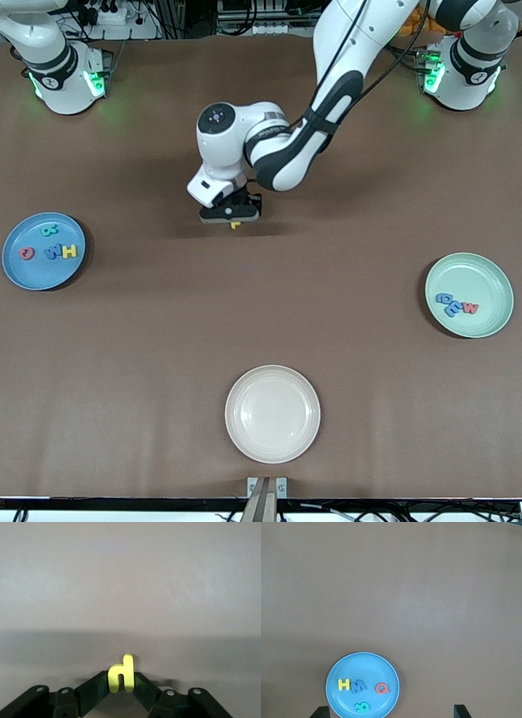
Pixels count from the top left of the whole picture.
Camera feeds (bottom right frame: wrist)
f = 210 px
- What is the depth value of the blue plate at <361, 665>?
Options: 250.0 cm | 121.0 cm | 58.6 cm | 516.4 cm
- 58.6 cm
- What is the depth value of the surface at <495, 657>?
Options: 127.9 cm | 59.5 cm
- 59.5 cm
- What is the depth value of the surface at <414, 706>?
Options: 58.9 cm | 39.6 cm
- 58.9 cm
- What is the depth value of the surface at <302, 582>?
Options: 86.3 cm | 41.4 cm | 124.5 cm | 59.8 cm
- 59.8 cm
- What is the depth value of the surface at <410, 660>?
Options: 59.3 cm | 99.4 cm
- 59.3 cm
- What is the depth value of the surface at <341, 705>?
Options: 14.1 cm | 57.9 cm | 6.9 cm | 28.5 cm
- 57.9 cm
